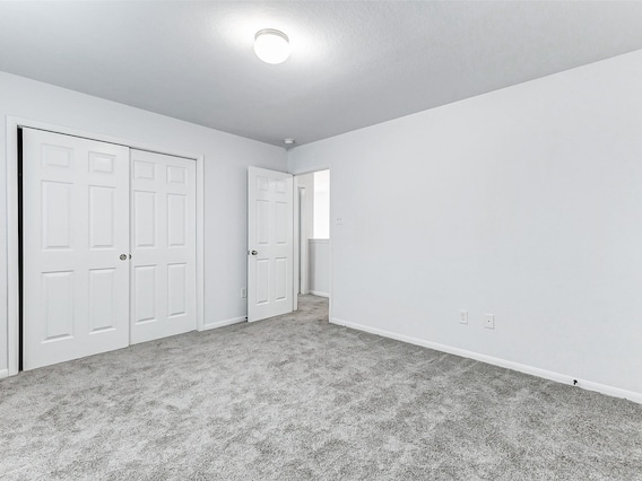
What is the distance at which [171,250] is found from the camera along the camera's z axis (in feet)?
11.9

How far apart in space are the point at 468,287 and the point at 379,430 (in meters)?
1.65

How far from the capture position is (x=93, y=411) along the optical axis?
208 cm

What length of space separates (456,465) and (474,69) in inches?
102

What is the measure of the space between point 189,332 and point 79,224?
5.22ft

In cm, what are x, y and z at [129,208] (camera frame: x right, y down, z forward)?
(-194, -33, 331)

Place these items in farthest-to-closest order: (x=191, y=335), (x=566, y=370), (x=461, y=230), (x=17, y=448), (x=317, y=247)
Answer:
1. (x=317, y=247)
2. (x=191, y=335)
3. (x=461, y=230)
4. (x=566, y=370)
5. (x=17, y=448)

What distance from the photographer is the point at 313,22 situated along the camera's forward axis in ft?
6.28

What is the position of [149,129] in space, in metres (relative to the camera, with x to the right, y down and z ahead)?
(-1.78, -1.16, 3.40)

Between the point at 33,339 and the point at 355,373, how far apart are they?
8.93 ft

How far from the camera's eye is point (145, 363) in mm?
2869

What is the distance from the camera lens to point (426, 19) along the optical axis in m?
1.89

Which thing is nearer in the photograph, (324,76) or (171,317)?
(324,76)

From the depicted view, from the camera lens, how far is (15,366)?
104 inches

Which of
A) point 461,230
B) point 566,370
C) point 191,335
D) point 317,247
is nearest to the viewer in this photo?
point 566,370

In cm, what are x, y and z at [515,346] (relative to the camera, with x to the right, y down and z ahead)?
(163, 88, 270)

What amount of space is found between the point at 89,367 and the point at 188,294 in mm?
1191

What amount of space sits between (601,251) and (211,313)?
378 cm

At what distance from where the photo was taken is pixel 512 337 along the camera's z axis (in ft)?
8.90

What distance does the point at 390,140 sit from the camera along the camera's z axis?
3.54m

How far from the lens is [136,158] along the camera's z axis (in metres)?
3.36

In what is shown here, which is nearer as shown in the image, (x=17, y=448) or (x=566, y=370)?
(x=17, y=448)

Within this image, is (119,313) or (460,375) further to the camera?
(119,313)
